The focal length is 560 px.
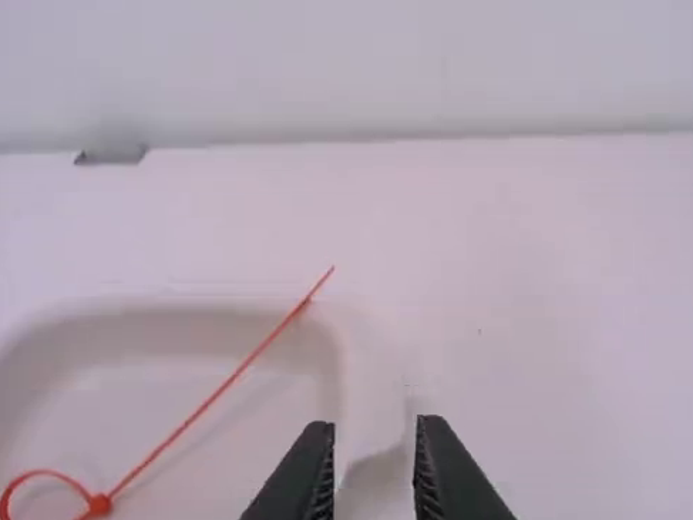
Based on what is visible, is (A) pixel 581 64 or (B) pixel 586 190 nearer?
(B) pixel 586 190

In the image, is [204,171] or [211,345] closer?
[211,345]

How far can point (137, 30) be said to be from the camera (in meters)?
0.51

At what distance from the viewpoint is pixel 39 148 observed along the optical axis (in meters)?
0.58

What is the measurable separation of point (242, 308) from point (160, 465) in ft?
0.29

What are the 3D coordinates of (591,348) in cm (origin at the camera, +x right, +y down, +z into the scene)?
(14.7, 5.3, 32.8)

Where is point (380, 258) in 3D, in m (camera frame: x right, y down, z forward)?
(0.025, -0.001, 0.406)

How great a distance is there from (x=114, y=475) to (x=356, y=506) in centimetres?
12.0

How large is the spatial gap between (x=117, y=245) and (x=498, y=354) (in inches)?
11.53

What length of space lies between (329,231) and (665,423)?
0.26 meters

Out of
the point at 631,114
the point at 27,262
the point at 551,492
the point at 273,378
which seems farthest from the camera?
the point at 631,114

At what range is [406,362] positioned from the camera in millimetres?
328

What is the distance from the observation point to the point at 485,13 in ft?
1.63

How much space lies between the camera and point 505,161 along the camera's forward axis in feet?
1.68

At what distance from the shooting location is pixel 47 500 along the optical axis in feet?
0.89

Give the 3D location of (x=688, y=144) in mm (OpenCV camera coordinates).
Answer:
(336, -113, 525)

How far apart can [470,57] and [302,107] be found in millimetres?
170

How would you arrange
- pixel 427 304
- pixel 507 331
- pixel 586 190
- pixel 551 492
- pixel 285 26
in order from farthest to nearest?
pixel 285 26
pixel 586 190
pixel 427 304
pixel 507 331
pixel 551 492

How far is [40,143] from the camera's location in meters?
0.58

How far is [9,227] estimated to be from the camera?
46.0 centimetres

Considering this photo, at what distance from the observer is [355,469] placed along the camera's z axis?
0.797ft

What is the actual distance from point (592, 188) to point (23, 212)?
1.581ft

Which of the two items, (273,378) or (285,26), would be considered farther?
(285,26)
